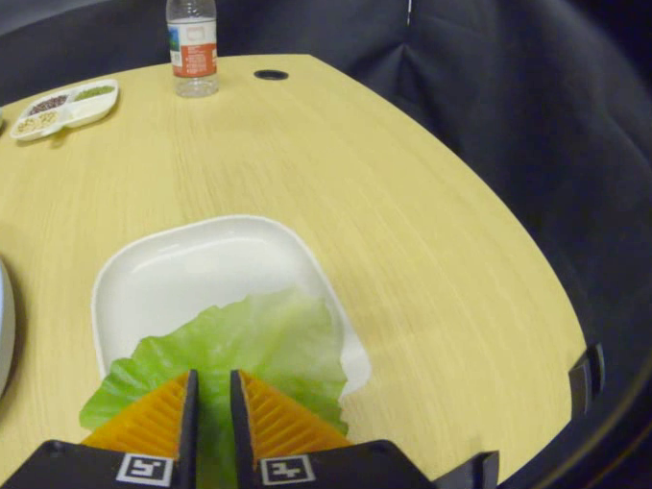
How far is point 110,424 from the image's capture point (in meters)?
0.07

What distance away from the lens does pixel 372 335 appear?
7.46 inches

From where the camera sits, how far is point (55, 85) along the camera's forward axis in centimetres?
40.2

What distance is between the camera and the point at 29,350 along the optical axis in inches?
4.49

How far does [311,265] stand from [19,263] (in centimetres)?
22.6

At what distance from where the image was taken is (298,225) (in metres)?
0.24

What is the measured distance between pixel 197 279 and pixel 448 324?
0.18m

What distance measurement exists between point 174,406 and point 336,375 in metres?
0.09

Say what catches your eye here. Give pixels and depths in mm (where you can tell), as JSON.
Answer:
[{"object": "white tray", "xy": [190, 262], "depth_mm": 193}, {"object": "leafy greens", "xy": [229, 346]}]

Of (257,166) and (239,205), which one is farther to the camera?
(257,166)

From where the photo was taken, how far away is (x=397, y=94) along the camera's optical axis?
2.656ft

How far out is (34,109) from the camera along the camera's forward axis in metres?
0.26

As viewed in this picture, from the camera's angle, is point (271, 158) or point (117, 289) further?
point (271, 158)

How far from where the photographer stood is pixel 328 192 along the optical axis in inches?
10.59

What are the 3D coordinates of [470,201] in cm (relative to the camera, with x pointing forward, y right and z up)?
(31.0, 16.3, 5.1)

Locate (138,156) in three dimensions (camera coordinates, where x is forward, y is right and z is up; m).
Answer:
(0.257, -0.182, 0.105)

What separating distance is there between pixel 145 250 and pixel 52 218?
109 millimetres

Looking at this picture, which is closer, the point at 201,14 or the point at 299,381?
the point at 299,381
